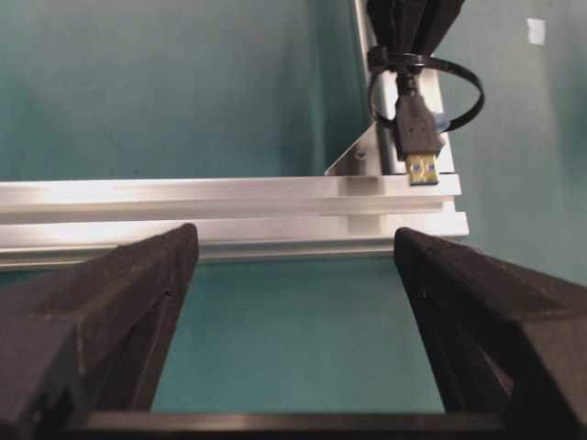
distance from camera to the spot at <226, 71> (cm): 31
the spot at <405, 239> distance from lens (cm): 16
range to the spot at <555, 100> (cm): 33
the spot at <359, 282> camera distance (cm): 27
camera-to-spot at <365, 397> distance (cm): 26
